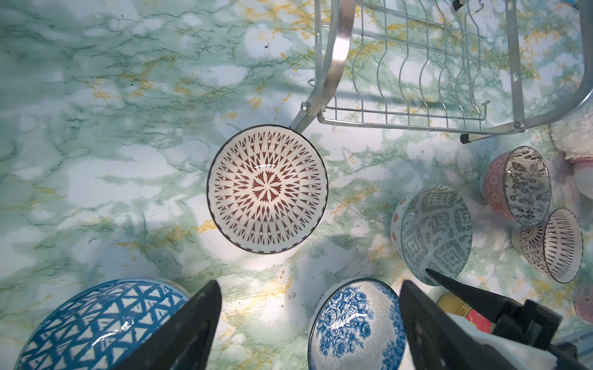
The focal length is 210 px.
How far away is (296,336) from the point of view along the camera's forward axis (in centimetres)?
25.6

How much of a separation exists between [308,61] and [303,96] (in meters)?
0.05

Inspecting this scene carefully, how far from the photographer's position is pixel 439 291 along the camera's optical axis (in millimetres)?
334

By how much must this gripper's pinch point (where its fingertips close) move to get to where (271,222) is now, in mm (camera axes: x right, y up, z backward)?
(-39, 0, -137)

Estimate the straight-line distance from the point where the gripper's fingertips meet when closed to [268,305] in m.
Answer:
0.19

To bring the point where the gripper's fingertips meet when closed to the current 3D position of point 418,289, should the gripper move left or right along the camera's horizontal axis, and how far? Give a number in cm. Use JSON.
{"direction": "right", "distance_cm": 4.6}

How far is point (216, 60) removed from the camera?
0.807 ft

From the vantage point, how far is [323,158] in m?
0.28

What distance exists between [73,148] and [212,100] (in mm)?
135

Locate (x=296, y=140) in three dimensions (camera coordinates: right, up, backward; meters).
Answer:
(-0.010, 0.033, -0.215)

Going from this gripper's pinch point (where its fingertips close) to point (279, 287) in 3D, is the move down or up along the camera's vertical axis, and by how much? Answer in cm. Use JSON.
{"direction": "down", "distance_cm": 7.9}

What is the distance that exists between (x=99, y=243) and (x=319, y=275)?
23.7 cm

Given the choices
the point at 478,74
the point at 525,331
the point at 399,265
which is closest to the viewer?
the point at 525,331

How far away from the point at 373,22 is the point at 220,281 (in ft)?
1.30

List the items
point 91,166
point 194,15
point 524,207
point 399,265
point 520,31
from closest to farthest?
point 91,166
point 194,15
point 399,265
point 524,207
point 520,31

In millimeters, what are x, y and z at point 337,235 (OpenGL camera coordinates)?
(43, -78, -282)

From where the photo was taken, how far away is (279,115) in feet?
0.87

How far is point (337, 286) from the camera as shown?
22.2cm

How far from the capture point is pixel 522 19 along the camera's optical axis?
0.45m

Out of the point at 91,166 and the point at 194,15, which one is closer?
the point at 91,166

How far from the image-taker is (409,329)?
0.09m

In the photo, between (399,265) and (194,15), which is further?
(399,265)

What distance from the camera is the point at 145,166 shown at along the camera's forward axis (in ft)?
0.71

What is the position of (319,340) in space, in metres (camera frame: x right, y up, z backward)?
(0.016, -0.184, -0.245)

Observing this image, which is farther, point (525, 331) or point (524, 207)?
point (524, 207)

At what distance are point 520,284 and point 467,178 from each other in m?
0.23

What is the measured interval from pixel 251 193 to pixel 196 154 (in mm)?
74
